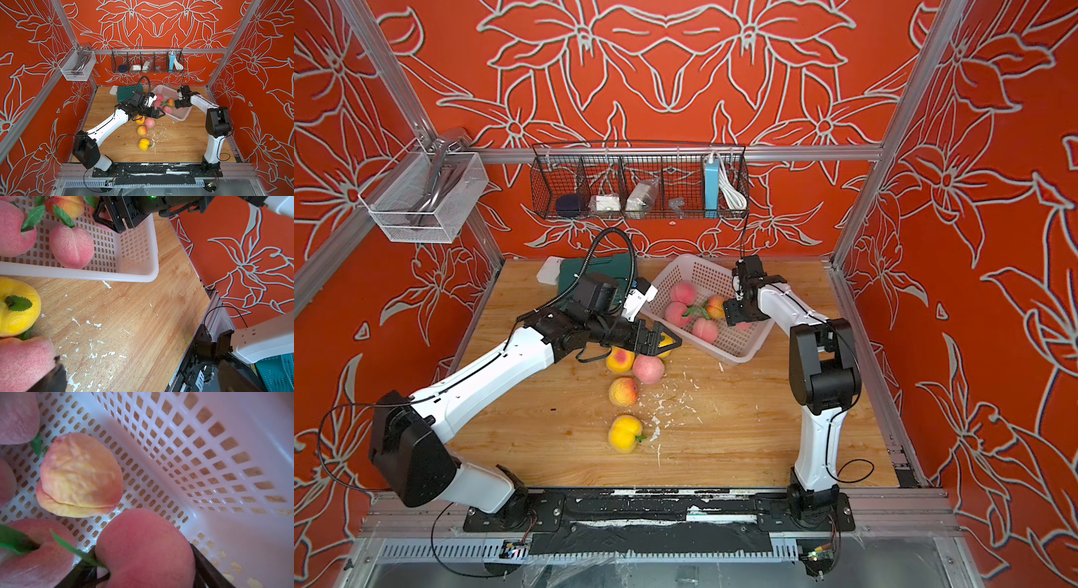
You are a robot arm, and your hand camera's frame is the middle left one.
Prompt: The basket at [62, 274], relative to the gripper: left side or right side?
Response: The answer is left.

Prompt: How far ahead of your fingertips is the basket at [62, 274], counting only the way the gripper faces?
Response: About 11.4 centimeters, forward only.

